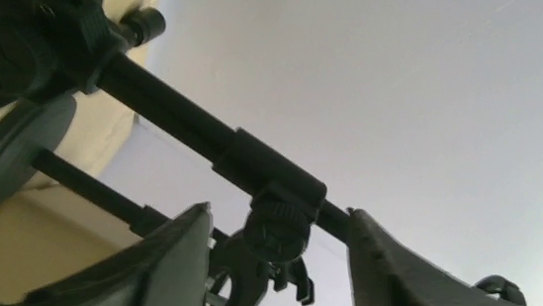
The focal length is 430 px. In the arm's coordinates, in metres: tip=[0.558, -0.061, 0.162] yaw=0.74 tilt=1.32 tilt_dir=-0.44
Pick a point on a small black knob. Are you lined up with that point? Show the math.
Small black knob: at (275, 232)
Going straight down, the gripper lands at: (79, 93)
Offset right in the picture ≈ -0.001 m
Offset up in the picture ≈ 0.011 m (as if seen from straight overhead; perspective puts the point's pixel below the landing spot)
Picture right, in the arm's axes = (cos(yaw), sin(yaw)) = (cos(0.74), sin(0.74)) = (0.738, 0.674)
Picture up, in the arm's axes = (-sin(yaw), cos(yaw)) = (-0.674, 0.738)
Move = offset right × picture right + offset up × picture up = -0.001 × (0.738, 0.674) + 0.011 × (-0.674, 0.738) = (-0.008, 0.007) m
Target = tip + move = (0.558, -0.061) + (-0.008, 0.007) = (0.550, -0.054) m
Distance to move = √((-0.008)² + 0.007²) = 0.011 m
Lined up (within 0.02 m)? 0.011 < 0.02, so yes
